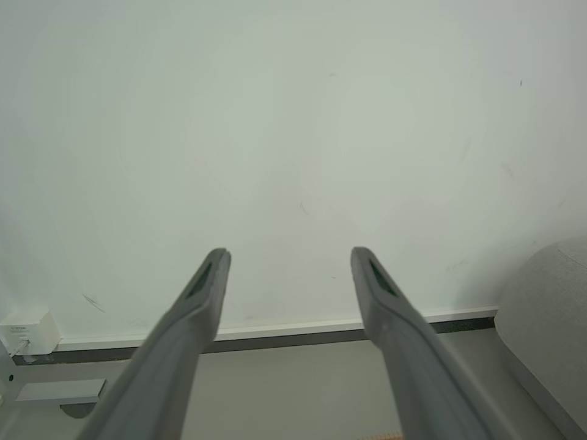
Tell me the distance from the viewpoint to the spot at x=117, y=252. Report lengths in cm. It's roughly 58.7 cm from the lens.
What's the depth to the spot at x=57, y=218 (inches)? Looks like 21.4 in.
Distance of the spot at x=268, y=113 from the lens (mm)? I'd say 524 mm.
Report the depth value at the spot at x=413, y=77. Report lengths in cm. It's about 52.9 cm away.
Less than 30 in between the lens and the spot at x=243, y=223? yes
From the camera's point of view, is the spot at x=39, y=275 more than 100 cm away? no
